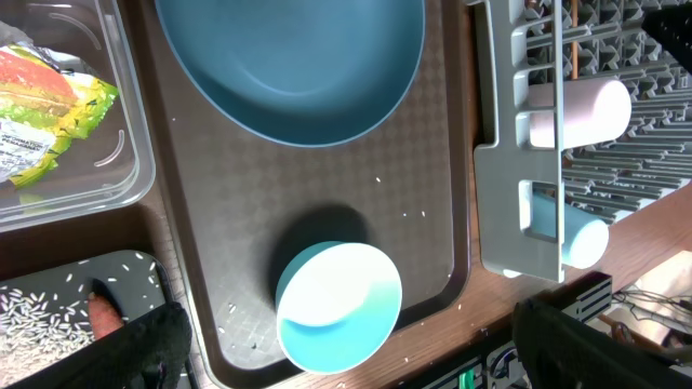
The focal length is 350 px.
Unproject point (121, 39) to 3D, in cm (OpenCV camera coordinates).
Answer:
(-13.6, -9.4, 20.8)

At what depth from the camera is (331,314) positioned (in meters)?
0.351

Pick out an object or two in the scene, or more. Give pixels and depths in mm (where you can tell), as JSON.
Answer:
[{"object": "clear tub", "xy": [119, 185]}, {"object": "yellow-green snack wrapper", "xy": [44, 97], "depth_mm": 191}]

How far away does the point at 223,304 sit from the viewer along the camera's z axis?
0.303m

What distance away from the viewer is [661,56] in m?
0.536

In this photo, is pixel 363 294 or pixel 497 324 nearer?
pixel 363 294

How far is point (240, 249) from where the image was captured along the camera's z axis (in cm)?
30.2

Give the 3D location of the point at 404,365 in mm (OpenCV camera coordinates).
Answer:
(67, 202, 415)

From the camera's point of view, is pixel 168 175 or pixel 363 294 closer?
pixel 168 175

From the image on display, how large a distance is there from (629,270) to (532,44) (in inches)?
21.11

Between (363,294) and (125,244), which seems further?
(363,294)

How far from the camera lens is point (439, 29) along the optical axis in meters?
0.358

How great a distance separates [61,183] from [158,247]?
0.078 metres

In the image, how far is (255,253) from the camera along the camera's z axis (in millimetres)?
309

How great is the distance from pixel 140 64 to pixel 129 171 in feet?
0.253

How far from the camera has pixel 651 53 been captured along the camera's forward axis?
0.519m

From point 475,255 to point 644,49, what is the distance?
412 mm

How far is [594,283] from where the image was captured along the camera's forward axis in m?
0.555
